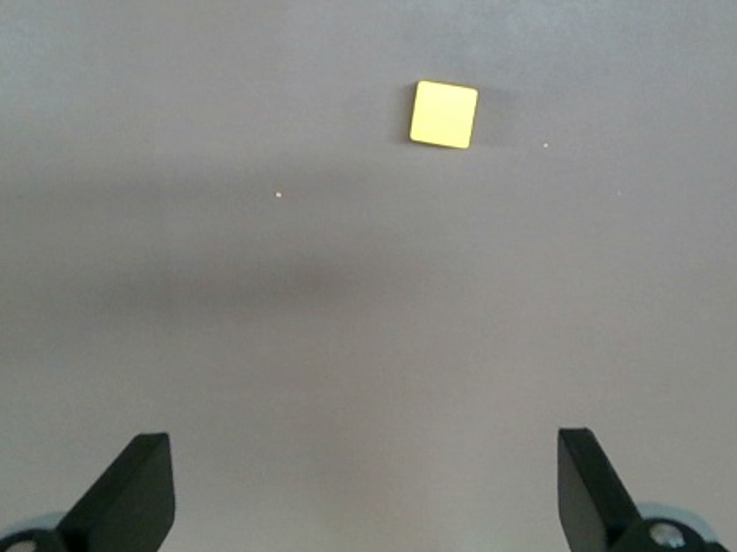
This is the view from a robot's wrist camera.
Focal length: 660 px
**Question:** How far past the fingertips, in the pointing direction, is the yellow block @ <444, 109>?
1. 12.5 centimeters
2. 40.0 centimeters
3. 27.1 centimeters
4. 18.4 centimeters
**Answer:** 2.

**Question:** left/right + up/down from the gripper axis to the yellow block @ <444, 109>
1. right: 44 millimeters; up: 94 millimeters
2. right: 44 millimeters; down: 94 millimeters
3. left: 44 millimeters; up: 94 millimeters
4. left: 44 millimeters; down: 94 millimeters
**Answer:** 1.

